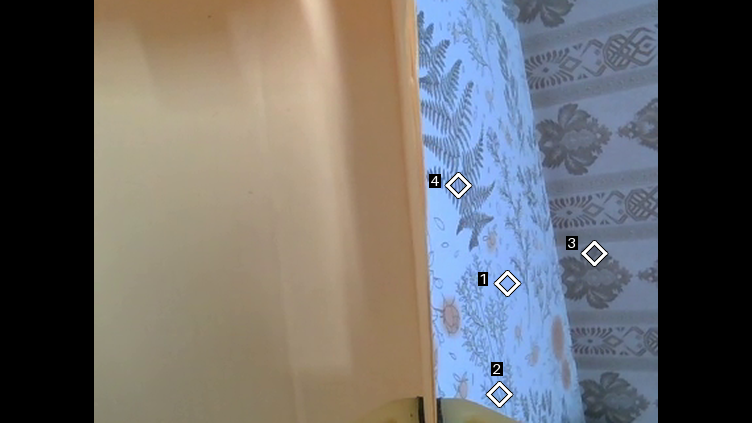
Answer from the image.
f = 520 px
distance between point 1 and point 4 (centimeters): 10
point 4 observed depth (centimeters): 32
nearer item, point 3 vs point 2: point 2
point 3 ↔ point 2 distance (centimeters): 22
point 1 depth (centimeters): 37
